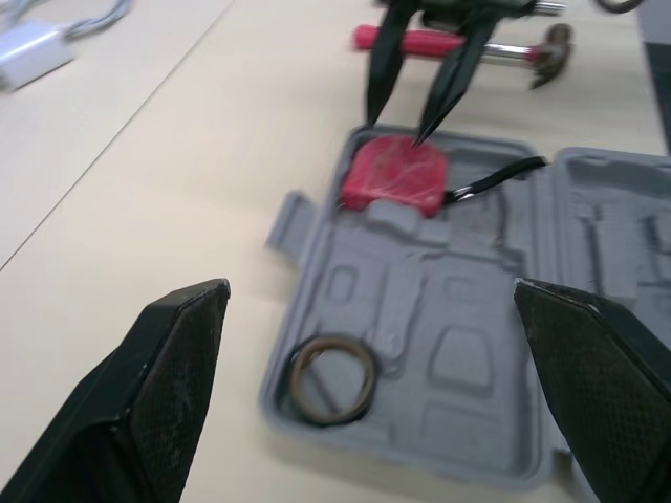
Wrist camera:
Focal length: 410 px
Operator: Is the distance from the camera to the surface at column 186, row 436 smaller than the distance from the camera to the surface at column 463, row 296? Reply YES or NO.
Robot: YES.
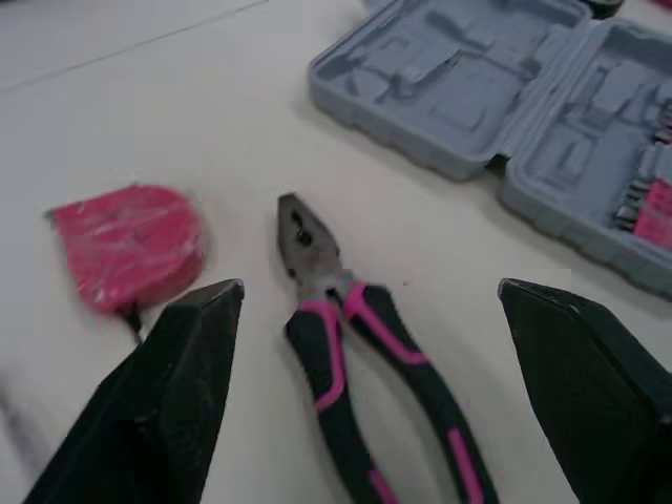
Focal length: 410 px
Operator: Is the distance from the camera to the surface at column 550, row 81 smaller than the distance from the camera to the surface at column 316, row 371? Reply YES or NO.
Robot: NO.
